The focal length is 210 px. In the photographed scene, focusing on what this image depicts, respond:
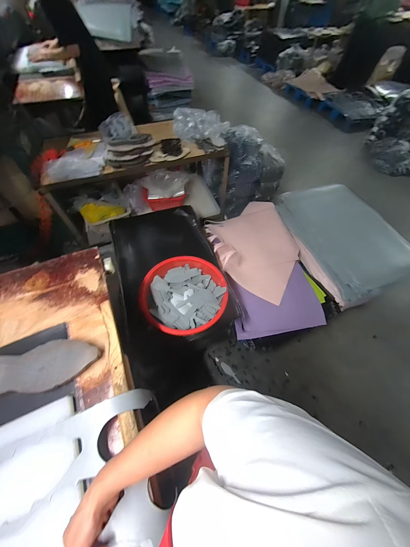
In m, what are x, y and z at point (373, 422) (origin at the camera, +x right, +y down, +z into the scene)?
(0.962, 0.849, 1.173)

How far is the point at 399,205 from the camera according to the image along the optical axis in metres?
1.911

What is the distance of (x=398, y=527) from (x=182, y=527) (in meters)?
0.225

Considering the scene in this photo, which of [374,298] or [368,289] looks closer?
[368,289]

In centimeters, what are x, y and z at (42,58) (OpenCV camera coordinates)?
(-108.2, -142.9, 136.7)

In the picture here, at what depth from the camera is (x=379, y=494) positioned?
0.391 feet

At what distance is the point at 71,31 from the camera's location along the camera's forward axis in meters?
1.288

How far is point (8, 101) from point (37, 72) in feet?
1.714

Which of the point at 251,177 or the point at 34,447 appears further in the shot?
the point at 251,177

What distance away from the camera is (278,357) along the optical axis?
1.324 meters

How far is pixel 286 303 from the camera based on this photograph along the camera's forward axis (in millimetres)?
1249

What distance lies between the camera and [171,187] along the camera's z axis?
1.649 meters

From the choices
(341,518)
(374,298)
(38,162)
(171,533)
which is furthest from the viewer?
(374,298)

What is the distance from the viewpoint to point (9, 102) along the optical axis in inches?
43.03

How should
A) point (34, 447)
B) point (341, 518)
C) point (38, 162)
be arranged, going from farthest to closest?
1. point (38, 162)
2. point (34, 447)
3. point (341, 518)

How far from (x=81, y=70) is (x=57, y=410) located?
1965mm

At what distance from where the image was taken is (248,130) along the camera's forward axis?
1431 millimetres

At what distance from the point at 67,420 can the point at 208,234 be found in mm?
1243

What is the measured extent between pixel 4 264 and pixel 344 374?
2.385m

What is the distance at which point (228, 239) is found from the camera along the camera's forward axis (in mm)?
1503

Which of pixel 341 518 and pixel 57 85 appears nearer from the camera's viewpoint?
pixel 341 518

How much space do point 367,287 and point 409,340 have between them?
55.3cm

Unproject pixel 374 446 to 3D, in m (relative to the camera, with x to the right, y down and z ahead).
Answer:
(0.923, 0.941, 1.115)
